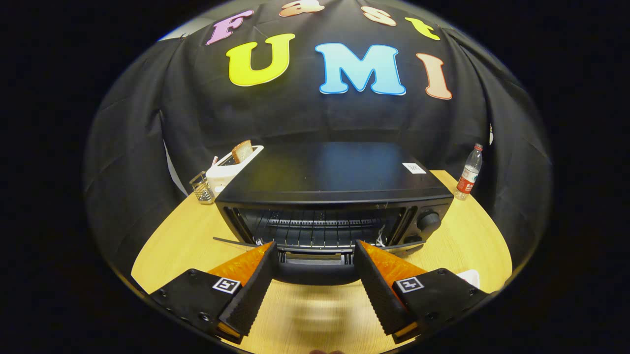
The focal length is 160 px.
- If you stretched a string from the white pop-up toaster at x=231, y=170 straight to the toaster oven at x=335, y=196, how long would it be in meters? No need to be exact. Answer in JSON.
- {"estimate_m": 0.26}
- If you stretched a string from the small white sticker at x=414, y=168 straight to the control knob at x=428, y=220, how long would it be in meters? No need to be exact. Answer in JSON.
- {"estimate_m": 0.10}
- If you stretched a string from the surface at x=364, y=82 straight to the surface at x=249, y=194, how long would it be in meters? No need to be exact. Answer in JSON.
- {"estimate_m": 0.59}
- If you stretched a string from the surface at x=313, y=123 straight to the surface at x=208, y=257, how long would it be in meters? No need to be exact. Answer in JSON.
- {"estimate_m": 0.60}
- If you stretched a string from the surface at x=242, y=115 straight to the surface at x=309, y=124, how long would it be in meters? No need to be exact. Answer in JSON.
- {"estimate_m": 0.28}
